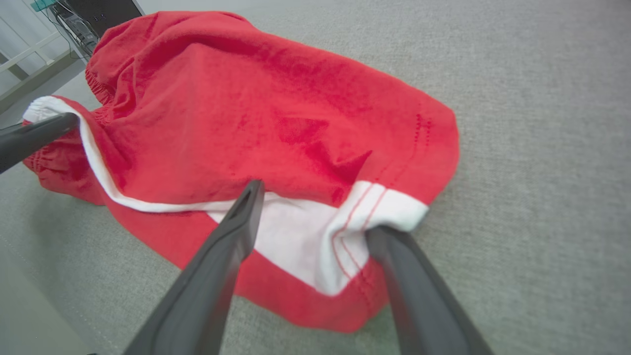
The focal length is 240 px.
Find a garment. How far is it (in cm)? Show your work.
Pixel: (246, 108)
Edges: (179, 266), (289, 40)
Span in the image = √((289 - 179)² + (266 - 40)²) = 251 px
True span ≈ 14.2 cm
Depth = focal length × true span / span in the image = 240 × 14.2 / 251 = 13.6 cm
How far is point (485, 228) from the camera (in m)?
0.10
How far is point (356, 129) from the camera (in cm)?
12.4
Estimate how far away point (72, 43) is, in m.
1.78
